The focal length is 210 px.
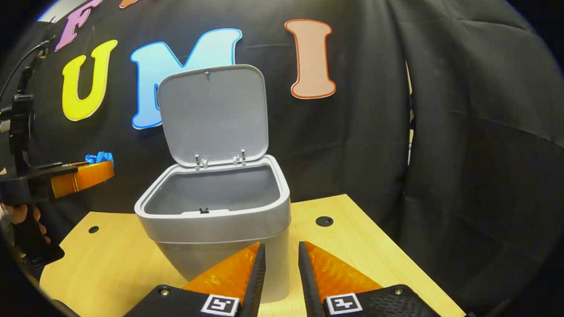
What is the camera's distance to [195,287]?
74mm

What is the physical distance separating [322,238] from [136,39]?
2.936 feet

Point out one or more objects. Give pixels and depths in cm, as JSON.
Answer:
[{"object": "bin", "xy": [217, 222], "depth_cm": 19.7}]

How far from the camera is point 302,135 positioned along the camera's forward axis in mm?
619

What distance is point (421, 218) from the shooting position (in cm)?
56.3

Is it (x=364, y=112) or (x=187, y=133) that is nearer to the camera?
(x=187, y=133)

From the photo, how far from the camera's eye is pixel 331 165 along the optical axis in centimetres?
67.9

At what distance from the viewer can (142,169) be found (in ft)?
1.727

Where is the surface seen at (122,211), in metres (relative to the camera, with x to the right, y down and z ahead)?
(-0.625, 0.233, 0.568)

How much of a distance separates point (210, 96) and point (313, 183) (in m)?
0.498

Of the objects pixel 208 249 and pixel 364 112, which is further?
pixel 364 112

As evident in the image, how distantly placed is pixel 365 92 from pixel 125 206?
98.2 centimetres

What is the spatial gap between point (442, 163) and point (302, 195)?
0.499 metres

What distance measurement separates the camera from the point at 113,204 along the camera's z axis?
0.549 metres

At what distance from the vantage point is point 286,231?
0.233 metres

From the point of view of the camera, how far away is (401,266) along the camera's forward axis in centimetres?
33.9

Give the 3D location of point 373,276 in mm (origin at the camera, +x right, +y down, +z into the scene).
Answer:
(203, 294, 335)

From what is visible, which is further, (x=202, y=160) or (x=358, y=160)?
(x=358, y=160)
